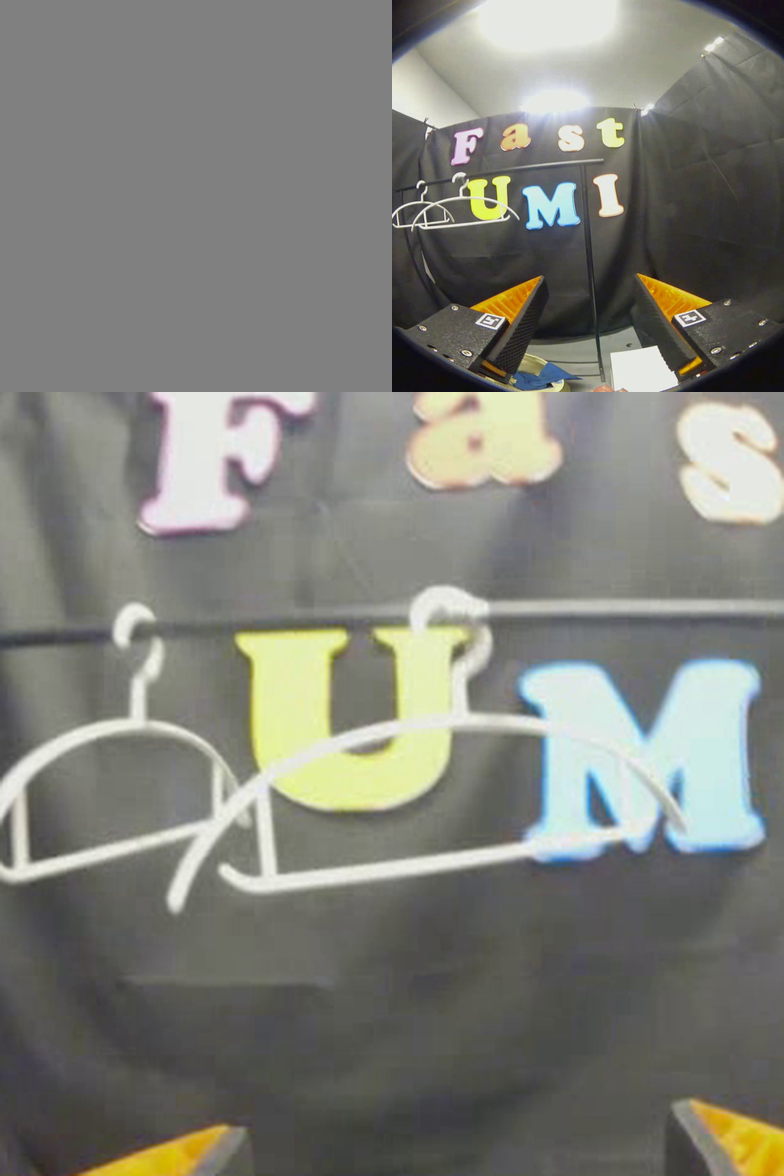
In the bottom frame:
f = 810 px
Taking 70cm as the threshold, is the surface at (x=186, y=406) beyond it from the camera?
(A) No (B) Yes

(B)

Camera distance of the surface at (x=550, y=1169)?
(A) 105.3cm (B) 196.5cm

(A)

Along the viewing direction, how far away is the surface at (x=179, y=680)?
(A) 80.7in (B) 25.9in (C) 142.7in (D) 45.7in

(D)

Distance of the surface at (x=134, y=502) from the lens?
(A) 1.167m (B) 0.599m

(A)

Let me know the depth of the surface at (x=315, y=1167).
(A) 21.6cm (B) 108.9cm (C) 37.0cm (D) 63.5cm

(B)

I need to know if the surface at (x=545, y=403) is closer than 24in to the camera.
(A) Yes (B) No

(B)

